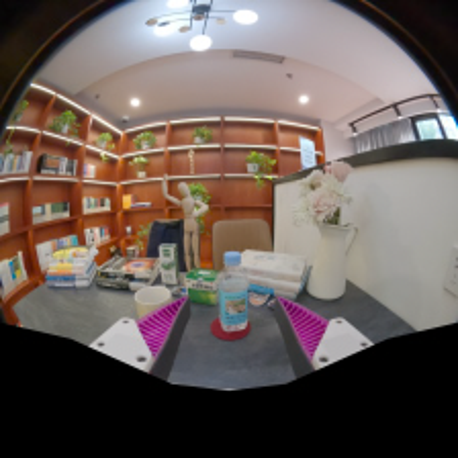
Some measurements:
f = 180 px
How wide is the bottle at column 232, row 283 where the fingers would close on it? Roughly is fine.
5 cm.
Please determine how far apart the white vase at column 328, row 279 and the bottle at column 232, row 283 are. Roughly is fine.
28 cm.
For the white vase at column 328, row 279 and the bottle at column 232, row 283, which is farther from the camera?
The white vase.
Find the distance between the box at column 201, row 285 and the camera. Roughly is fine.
44 cm.
